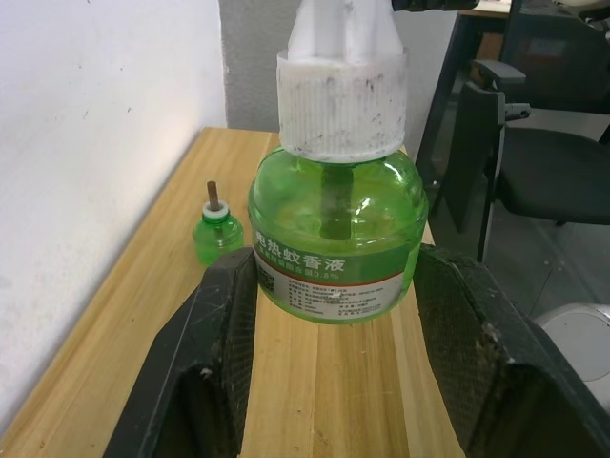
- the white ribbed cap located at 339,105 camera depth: 2.6 inches
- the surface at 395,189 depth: 3.1 inches
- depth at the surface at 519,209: 34.1 inches
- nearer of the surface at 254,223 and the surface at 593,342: the surface at 254,223
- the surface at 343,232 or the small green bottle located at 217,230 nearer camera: the surface at 343,232
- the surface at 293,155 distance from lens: 3.0 inches
